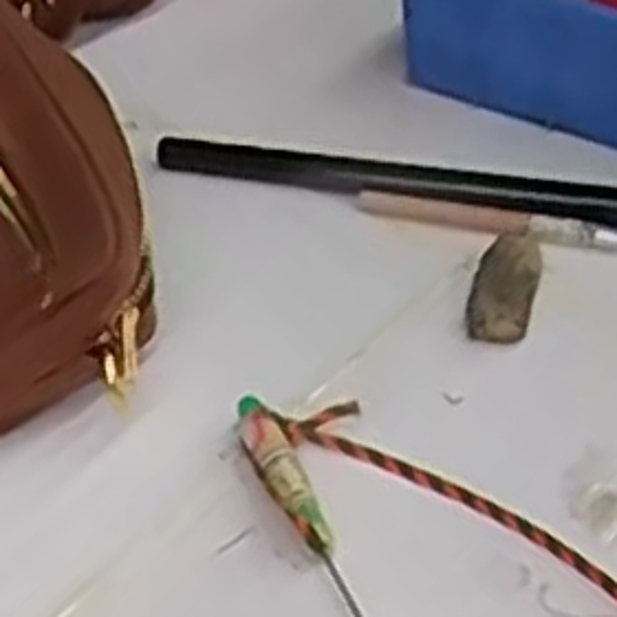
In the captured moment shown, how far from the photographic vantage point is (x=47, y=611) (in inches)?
17.01

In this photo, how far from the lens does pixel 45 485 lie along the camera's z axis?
0.461 m

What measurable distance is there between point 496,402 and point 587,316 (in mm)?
52

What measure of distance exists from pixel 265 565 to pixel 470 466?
75 mm

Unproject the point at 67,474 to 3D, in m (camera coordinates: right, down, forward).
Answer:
(-0.076, 0.053, 0.464)

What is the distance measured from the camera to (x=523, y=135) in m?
0.632

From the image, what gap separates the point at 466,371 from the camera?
0.500m

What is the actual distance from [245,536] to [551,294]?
0.506 feet

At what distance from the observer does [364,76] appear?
2.279ft

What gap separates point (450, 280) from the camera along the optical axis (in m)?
0.536

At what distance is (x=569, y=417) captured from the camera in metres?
0.474

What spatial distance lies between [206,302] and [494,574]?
15.1 centimetres

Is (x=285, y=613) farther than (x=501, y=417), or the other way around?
(x=501, y=417)

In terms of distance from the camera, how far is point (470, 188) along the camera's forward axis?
563mm

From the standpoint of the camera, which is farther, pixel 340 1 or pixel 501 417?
pixel 340 1

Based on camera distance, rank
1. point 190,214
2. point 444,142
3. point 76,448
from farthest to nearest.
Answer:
point 444,142 > point 190,214 > point 76,448

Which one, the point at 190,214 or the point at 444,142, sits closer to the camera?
the point at 190,214

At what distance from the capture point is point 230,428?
47.6cm

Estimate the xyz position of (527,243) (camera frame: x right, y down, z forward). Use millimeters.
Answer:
(82, -24, 539)

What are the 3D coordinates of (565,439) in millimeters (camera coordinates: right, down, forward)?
(84, 43, 465)

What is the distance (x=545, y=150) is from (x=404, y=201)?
0.309 ft

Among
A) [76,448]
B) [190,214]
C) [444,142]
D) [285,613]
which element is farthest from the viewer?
[444,142]

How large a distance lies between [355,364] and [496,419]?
0.175ft
